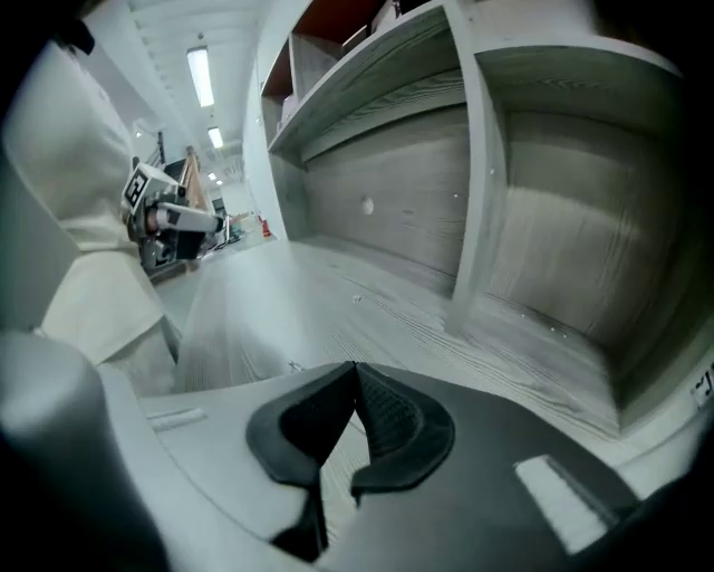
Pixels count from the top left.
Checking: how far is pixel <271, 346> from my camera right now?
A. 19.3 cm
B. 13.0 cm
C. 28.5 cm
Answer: A
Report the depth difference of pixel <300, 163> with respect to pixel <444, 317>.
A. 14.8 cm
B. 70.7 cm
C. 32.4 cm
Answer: C
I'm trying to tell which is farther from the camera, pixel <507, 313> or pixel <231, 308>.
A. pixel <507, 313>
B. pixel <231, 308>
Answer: B
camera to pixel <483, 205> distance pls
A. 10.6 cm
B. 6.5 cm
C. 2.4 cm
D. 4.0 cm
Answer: A
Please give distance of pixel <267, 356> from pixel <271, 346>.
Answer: 1.5 cm.
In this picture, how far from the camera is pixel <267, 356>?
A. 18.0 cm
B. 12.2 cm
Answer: A
